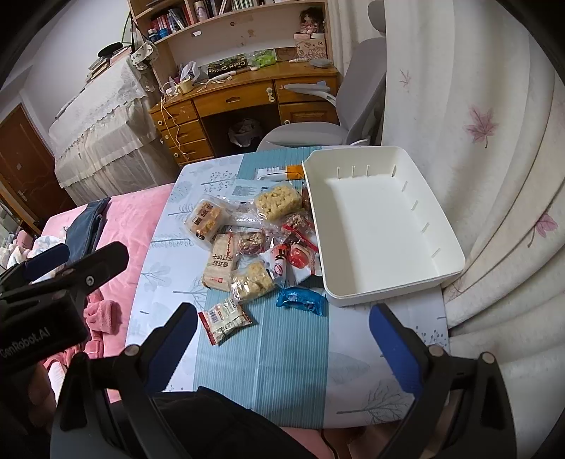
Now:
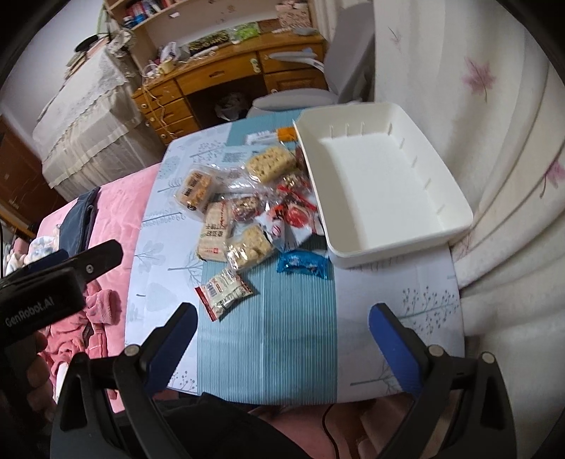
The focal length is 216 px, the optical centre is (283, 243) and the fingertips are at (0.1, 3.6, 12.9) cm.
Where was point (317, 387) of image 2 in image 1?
[305, 413]
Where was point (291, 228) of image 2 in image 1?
[292, 268]
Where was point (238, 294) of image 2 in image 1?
[238, 323]
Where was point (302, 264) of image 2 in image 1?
[299, 301]
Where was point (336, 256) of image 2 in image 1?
[331, 297]
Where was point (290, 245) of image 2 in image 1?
[290, 283]
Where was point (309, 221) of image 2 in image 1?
[309, 262]
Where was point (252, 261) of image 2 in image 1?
[254, 294]
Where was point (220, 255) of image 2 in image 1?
[224, 285]
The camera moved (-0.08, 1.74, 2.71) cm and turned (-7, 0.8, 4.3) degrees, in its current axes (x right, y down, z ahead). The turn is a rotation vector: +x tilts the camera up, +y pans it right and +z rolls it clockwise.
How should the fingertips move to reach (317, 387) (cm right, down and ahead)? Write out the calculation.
Same point in image 1: (305, 413)
Lens distortion: too large to triangulate
Depth ≈ 27.0 cm
Right of the camera ≈ 5.1 cm
Down from the camera ≈ 21.7 cm
From the fingertips = (right, down, depth) − fingertips = (5.1, 21.7, 27.0) − (0.1, 3.6, 12.9) = (5.0, 18.1, 14.1) cm
Would the fingertips close on that exact spot? no
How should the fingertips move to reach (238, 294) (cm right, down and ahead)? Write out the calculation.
Same point in image 1: (238, 323)
Lens distortion: small
Corrected for the turn = (238, 323) rotated by (7, -0.8, -4.3) degrees = (242, 297)
Parallax in x = 242 − 238 = 4 px, too small to triangulate
Depth ≈ 33.1 cm
Right of the camera ≈ -7.1 cm
Down from the camera ≈ 8.2 cm
From the fingertips = (right, down, depth) − fingertips = (-7.1, 8.2, 33.1) − (0.1, 3.6, 12.9) = (-7.2, 4.6, 20.2) cm
Would the fingertips close on that exact spot? no
